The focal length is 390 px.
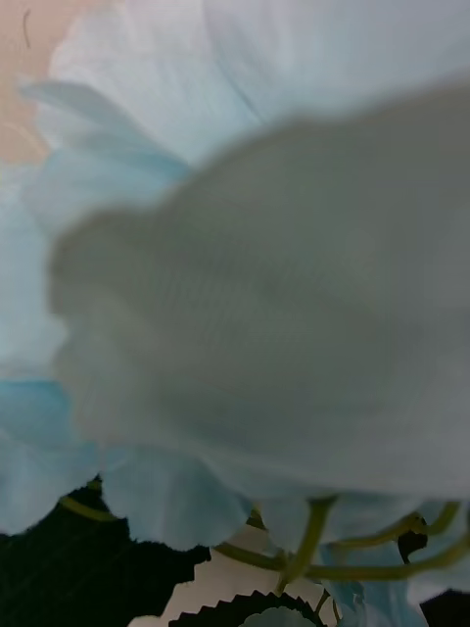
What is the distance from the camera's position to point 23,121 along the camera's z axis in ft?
0.30

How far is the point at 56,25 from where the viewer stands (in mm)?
83
